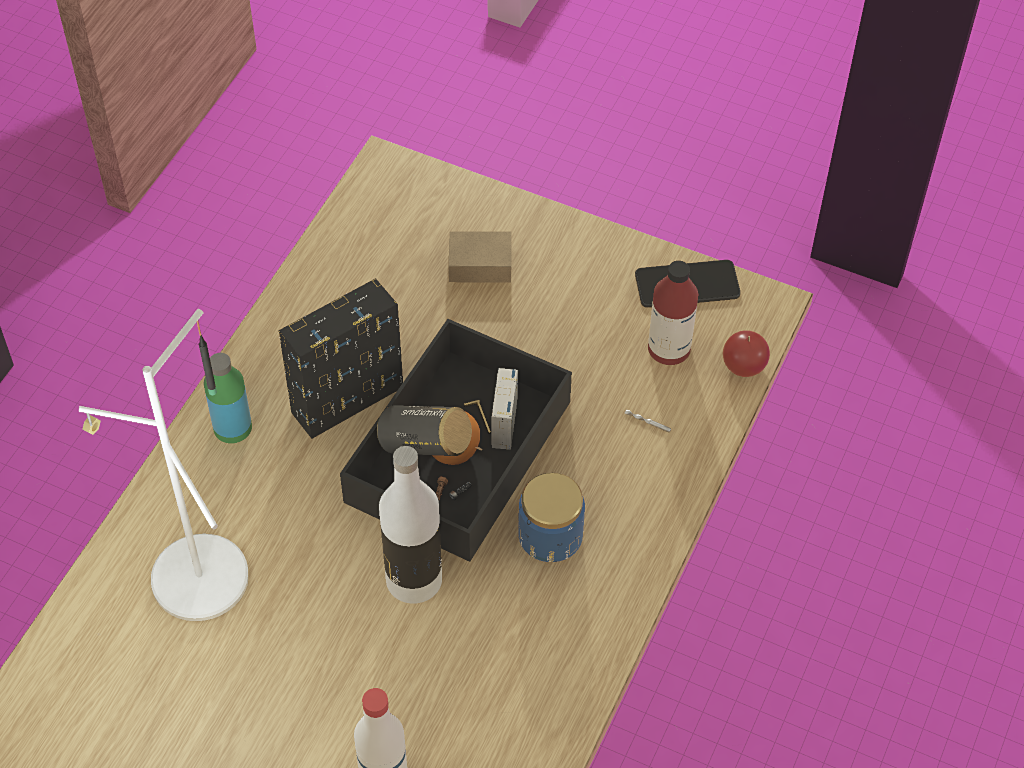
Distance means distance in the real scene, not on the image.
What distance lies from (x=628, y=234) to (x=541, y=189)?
1.190 metres

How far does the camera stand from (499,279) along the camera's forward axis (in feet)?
9.350

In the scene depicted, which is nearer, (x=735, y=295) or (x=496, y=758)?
(x=496, y=758)

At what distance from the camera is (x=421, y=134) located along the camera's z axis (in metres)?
4.173

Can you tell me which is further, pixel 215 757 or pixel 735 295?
pixel 735 295

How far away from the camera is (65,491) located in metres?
3.630

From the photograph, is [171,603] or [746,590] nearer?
[171,603]

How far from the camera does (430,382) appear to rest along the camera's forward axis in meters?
2.745

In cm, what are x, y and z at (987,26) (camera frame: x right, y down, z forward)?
(109.8, -82.6, 438.1)

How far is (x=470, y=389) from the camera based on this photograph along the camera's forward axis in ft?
8.984

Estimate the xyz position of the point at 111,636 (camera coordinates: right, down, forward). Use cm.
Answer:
(-52.9, 33.4, 250.6)

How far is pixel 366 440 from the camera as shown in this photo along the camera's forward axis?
259.9 centimetres

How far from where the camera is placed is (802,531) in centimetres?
358.9

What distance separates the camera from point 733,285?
284.6 centimetres

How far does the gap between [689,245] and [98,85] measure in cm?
125.1

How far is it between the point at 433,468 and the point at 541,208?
507 millimetres

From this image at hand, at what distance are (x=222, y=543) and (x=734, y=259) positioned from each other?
171.0cm
